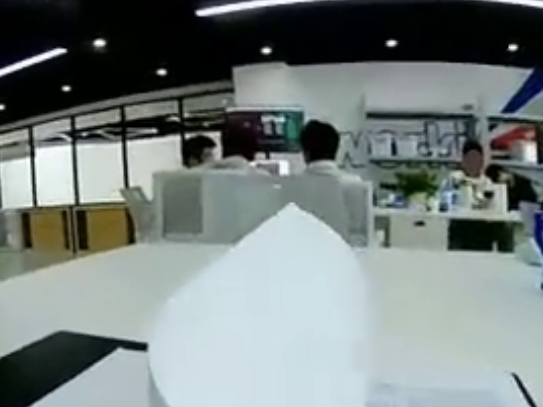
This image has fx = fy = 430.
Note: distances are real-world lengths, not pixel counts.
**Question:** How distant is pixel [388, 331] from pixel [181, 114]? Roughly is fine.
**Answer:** 5.2 meters

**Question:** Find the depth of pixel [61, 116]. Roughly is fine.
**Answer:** 5.0 meters

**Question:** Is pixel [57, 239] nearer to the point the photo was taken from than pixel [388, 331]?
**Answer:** no

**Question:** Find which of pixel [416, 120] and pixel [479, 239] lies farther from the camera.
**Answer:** pixel [416, 120]

